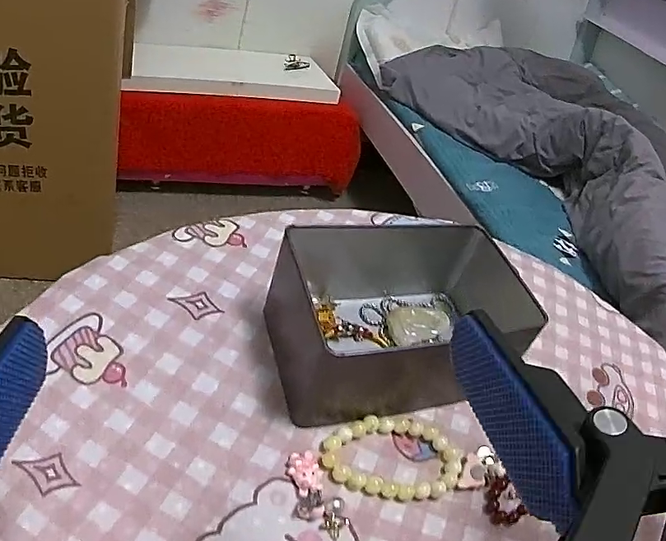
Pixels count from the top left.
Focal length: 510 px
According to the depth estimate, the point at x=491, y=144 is 1.3 m from the camera.
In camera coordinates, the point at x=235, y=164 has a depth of 1.5 m.
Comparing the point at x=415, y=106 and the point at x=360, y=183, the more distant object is the point at x=360, y=183.
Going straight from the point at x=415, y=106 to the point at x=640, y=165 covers 0.7 m.
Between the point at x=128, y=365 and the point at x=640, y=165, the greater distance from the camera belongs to the point at x=640, y=165.
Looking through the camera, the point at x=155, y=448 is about 0.2 m away.
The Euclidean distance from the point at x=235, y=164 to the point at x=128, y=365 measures 1.3 m.
